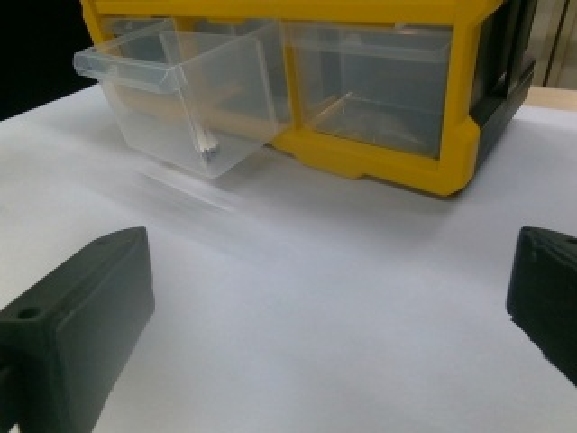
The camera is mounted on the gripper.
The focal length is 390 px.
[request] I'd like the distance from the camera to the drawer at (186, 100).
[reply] 23.5 centimeters
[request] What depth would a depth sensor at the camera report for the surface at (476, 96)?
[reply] 23.2 centimeters
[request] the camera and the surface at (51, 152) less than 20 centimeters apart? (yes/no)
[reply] no
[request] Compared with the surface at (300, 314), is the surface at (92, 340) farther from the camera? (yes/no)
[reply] no
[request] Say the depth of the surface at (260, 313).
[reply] 20.7 centimeters
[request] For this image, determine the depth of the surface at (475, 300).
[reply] 19.4 centimeters
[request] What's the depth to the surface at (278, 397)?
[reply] 16.9 centimeters
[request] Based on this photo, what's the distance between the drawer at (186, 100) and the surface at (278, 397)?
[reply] 17.2 centimeters
